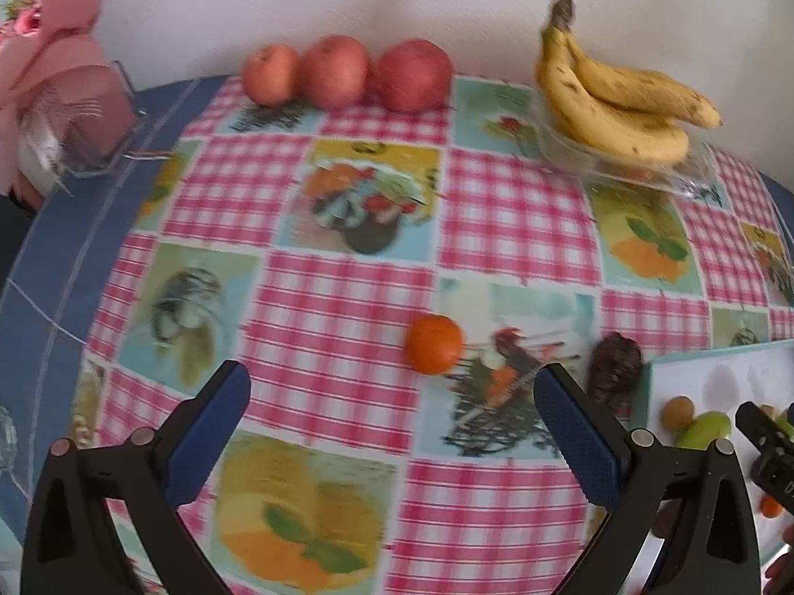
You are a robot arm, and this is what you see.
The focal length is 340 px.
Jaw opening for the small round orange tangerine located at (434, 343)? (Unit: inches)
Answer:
around 1.3 inches
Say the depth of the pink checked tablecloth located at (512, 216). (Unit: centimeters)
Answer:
around 24.6 centimeters
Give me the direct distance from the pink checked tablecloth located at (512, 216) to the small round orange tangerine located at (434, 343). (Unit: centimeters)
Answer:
around 12.2 centimeters
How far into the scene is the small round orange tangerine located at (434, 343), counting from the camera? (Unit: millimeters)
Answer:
around 184 millimeters
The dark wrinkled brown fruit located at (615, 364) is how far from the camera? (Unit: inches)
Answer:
around 6.6 inches
